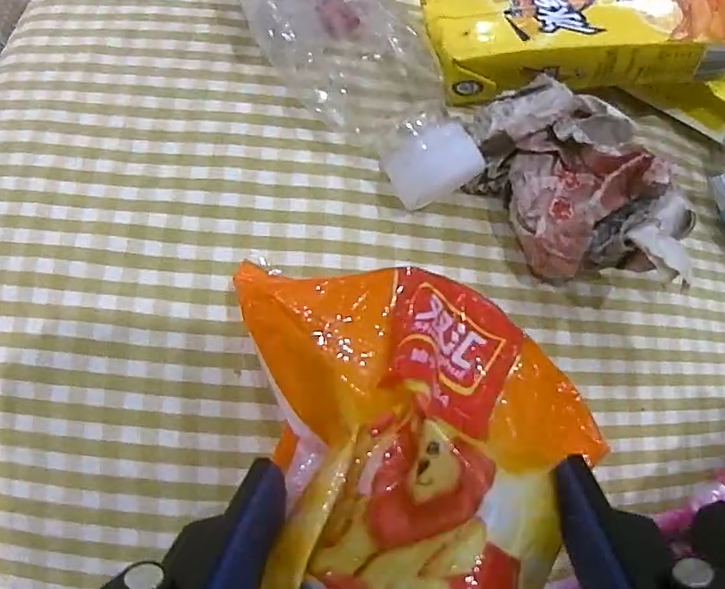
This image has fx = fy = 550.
z offset point (367,258) from point (38,570) - 5.5cm
point (197,195) vs point (30,432) farther - point (197,195)
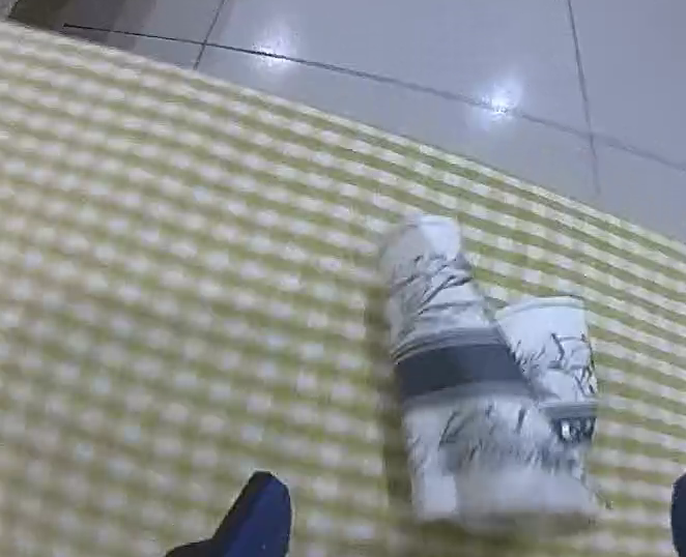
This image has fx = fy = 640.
z offset point (664,96) from point (661,439) - 81.0cm
point (209,320) vs point (512,130) farther - point (512,130)
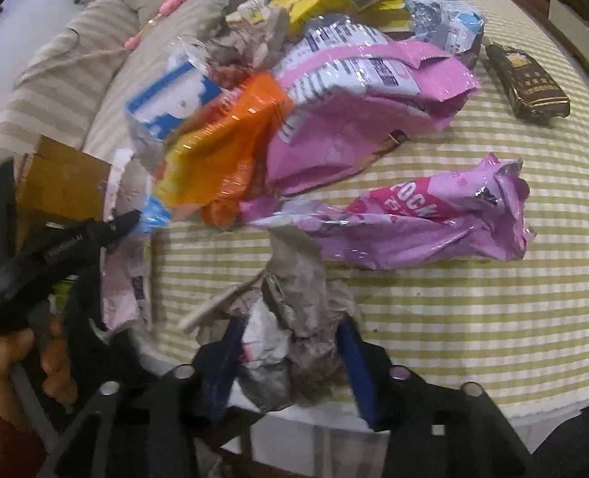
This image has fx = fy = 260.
point (138,340) vs point (152,88) farther - point (138,340)
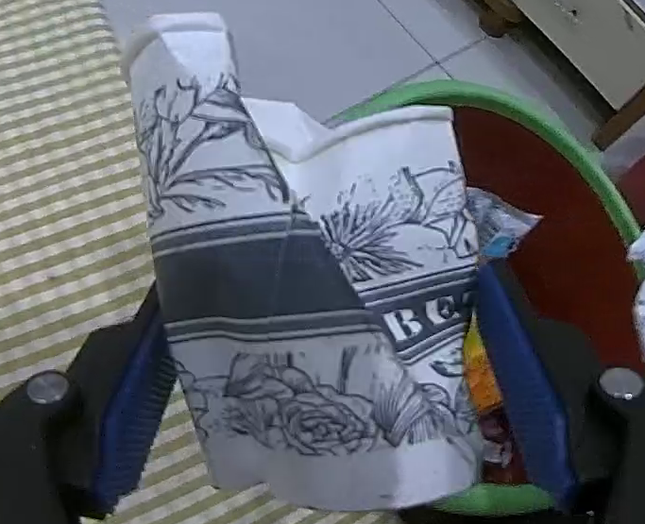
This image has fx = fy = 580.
point (624,9) vs point (171,483) farther - point (624,9)
